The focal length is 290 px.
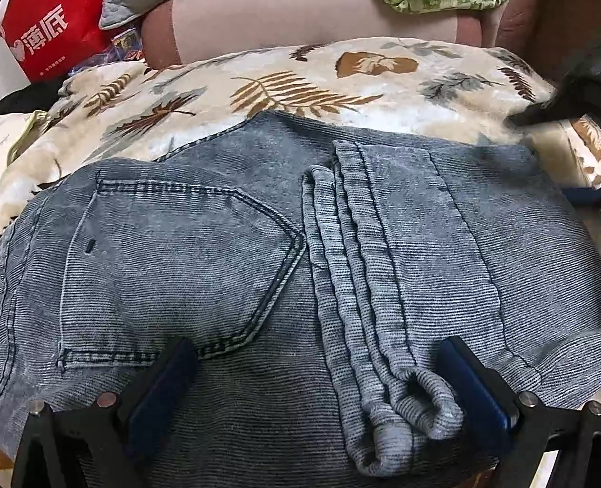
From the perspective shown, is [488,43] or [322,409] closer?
[322,409]

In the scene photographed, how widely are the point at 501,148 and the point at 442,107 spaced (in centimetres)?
7.7

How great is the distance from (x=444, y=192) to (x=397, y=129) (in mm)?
107

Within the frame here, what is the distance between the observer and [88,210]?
135 millimetres

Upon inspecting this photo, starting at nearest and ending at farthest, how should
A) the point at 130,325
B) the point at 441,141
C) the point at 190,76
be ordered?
the point at 130,325 → the point at 441,141 → the point at 190,76

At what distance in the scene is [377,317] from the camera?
107 mm

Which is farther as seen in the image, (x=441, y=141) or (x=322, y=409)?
(x=441, y=141)

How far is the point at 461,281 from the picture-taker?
116 mm

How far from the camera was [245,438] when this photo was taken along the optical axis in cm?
8.2

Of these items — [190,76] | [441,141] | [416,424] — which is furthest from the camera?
[190,76]

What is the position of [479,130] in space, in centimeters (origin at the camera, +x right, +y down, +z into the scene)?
(17.0, -11.2, 22.1)

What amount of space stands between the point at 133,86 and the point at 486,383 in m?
0.620

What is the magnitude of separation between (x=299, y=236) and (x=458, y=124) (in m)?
0.192

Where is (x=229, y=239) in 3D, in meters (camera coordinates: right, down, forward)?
(-0.036, -0.002, 0.142)

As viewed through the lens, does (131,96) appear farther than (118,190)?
Yes

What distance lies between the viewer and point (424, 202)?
146 millimetres

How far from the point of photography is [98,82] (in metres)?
0.418

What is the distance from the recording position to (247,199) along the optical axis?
6.41 inches

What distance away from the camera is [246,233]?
0.472ft

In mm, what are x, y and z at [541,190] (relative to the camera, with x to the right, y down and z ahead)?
(176, -42, 152)

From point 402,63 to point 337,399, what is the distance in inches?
17.32

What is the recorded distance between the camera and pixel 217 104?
0.283 m

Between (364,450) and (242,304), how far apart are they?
0.250 ft
